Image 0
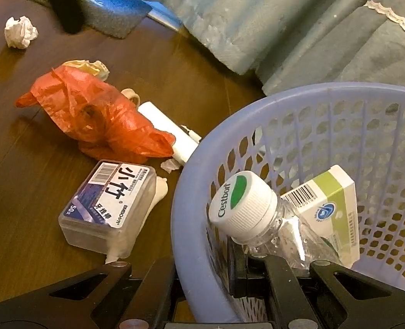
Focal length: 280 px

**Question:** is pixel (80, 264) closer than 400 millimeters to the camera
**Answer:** Yes.

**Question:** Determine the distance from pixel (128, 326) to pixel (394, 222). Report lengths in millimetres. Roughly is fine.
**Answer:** 278 millimeters.

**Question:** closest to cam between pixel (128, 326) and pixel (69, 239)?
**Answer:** Pixel (128, 326).

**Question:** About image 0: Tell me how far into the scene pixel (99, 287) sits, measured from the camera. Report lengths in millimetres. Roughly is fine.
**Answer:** 78 millimeters.

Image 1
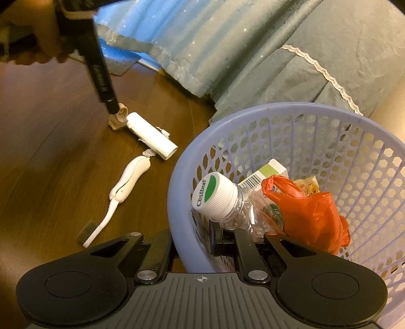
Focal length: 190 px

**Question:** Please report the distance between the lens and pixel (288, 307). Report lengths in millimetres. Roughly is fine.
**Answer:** 49 millimeters.

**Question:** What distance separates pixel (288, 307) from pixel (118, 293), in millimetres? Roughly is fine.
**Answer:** 52 millimeters.

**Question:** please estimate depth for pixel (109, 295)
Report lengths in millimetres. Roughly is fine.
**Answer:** 54 millimeters.

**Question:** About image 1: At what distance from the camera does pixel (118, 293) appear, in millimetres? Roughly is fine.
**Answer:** 56 millimeters.

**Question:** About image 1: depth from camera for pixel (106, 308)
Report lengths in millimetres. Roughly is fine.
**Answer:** 49 millimeters.

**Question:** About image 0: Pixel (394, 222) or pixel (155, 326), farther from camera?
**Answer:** Pixel (394, 222).

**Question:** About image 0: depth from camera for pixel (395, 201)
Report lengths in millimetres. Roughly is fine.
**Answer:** 246 millimeters.

